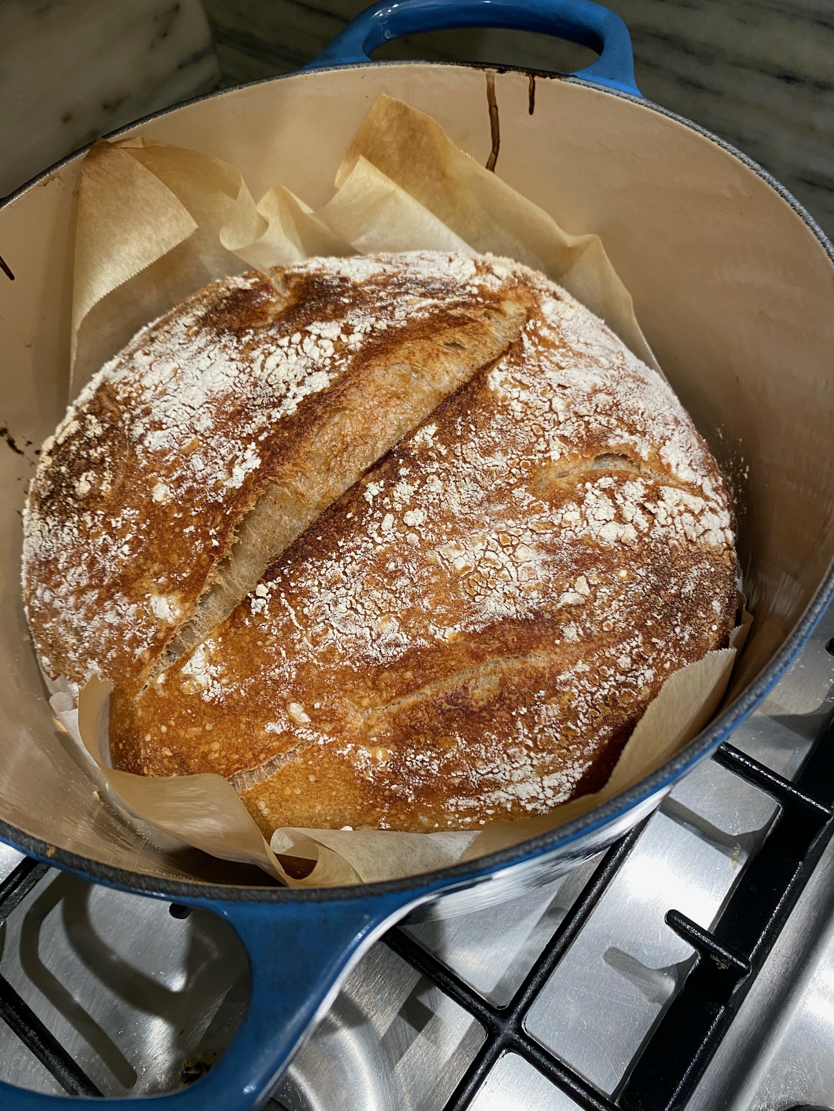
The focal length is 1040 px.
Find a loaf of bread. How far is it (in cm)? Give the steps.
Pixel: (380, 542)
Edge pixels: (30, 542), (731, 542)
Span in pixels = 731 - 30 = 701 px
True span ~ 22.0 cm
Depth = focal length * true span / span in pixels = 1040 * 22.0 / 701 = 32.6 cm
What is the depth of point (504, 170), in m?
0.397
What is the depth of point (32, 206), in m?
0.354
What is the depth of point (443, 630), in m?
0.312
